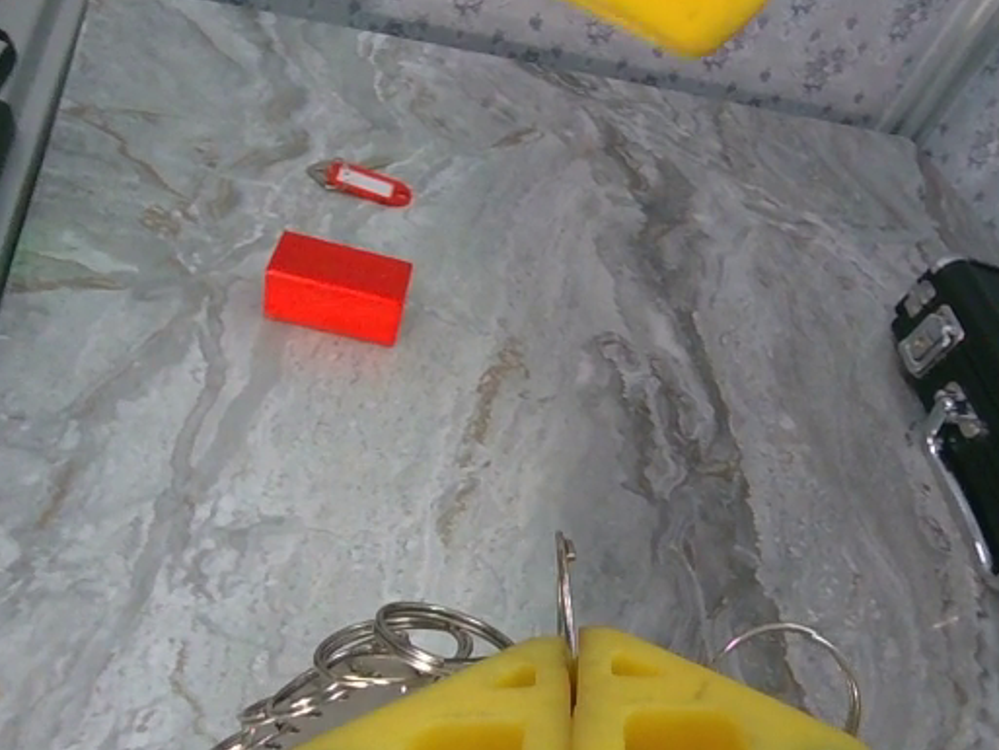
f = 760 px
When the gripper slides sideways to push the red-and-white key at <363, 184>, which side of the gripper trails, right or left, from the camera's view?
Answer:
right
To nudge the red-and-white key at <363, 184> with the gripper, which way should the gripper head, right or left, from the camera's view?
Answer:
left
